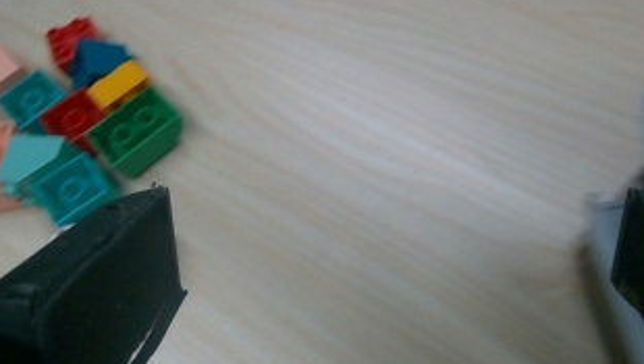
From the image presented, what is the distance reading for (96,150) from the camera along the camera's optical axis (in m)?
0.278

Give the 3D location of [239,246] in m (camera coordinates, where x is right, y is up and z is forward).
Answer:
(-0.045, -0.036, 0.257)

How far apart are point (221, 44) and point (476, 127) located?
7.23 inches

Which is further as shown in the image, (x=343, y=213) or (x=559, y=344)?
(x=343, y=213)

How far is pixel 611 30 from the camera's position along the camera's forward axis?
11.34 inches

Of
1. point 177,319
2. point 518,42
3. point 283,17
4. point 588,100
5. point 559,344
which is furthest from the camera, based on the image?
point 283,17

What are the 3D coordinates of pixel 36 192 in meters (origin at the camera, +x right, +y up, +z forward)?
(-0.157, -0.006, 0.260)

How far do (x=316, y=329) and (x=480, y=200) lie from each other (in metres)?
0.114

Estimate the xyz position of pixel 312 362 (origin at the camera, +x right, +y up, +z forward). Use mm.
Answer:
(-4, -90, 227)

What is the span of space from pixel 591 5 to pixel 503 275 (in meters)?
0.207

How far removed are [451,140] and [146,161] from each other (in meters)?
0.183

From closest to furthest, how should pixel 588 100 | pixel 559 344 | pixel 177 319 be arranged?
pixel 559 344, pixel 177 319, pixel 588 100

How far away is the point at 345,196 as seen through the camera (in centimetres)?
26.1

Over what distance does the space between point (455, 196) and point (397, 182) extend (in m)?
0.034

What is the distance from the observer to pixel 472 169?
25.8cm

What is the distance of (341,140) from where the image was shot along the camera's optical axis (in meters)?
0.276

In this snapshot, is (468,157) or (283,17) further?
(283,17)

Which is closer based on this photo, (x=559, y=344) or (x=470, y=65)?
(x=559, y=344)

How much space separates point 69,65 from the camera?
0.304 metres

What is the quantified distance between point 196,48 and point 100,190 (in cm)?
11.9

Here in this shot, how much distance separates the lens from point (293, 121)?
0.938ft

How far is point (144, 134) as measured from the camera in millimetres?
271

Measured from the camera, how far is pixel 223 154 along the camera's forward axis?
0.926 feet
